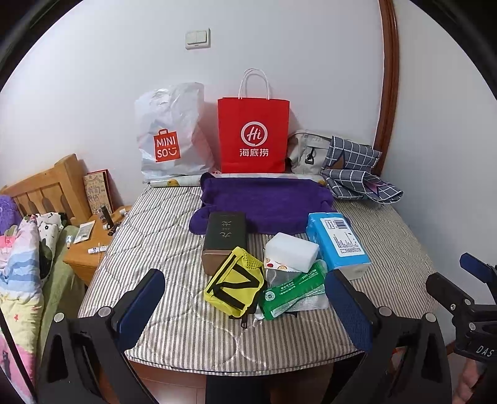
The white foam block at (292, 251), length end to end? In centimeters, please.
8.4 cm
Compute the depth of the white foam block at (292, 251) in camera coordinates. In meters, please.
0.291 m
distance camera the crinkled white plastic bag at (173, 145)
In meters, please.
0.530 m
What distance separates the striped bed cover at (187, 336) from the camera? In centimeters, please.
25.5 cm
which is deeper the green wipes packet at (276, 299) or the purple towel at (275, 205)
the purple towel
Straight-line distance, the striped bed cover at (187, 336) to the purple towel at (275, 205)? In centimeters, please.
39.2 cm
